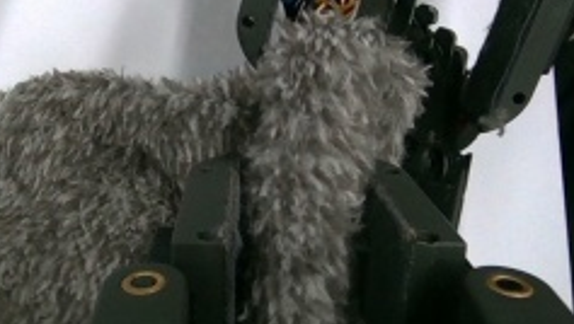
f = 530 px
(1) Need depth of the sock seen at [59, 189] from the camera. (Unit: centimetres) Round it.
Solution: around 10 cm
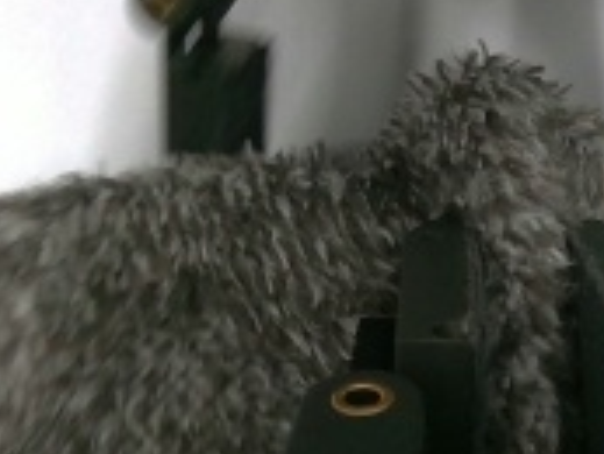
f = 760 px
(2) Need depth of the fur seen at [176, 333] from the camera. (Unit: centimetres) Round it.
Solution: around 10 cm
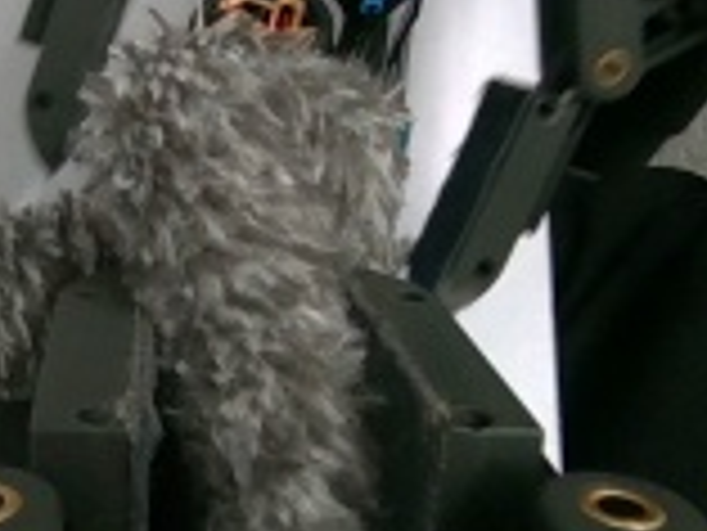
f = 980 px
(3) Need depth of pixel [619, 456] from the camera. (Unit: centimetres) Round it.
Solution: around 29 cm
